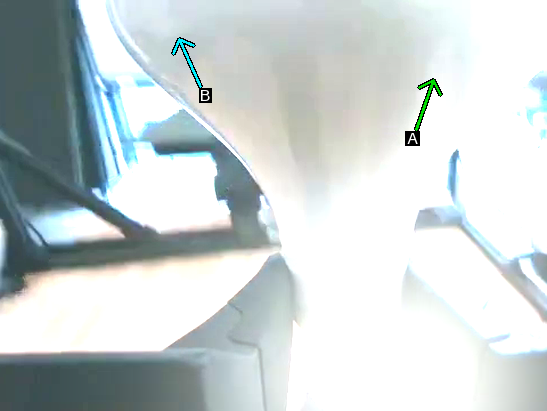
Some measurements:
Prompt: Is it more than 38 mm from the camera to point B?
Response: yes

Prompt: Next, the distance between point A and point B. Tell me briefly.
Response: Looks like 43 mm.

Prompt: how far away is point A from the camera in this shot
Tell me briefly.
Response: The depth is 60 mm.

